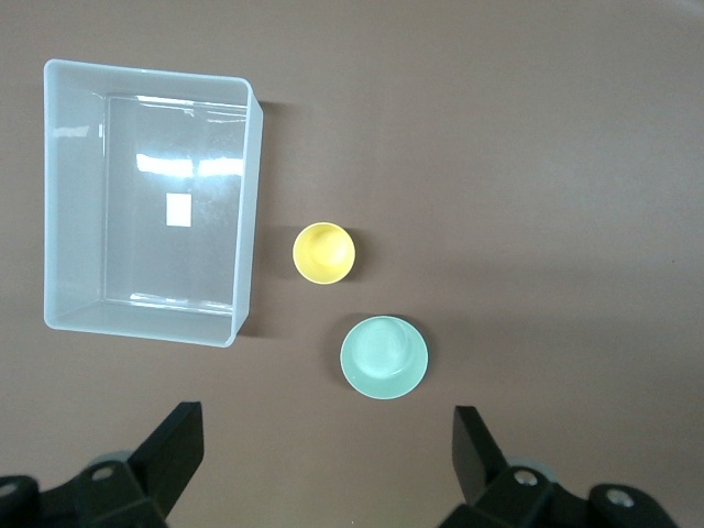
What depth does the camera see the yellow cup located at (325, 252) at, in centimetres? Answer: 60.8cm
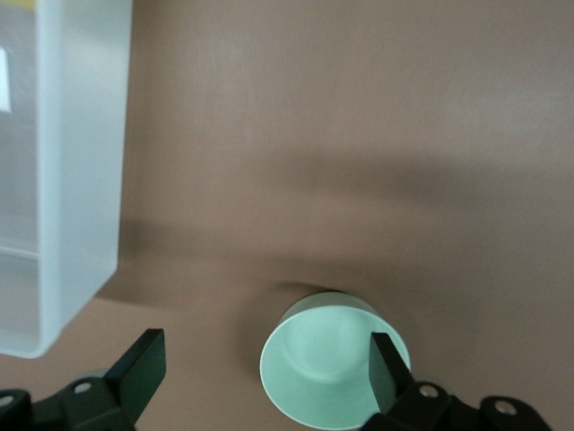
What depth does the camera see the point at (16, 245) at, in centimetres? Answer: 30.7cm
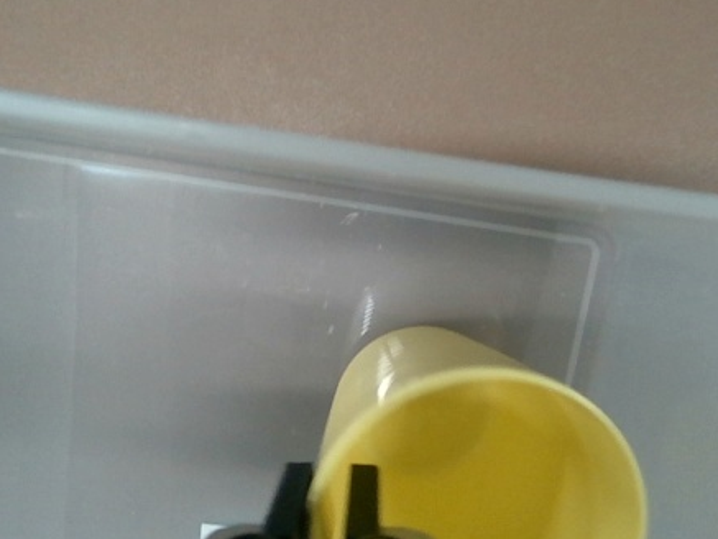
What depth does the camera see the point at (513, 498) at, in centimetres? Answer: 19.6cm
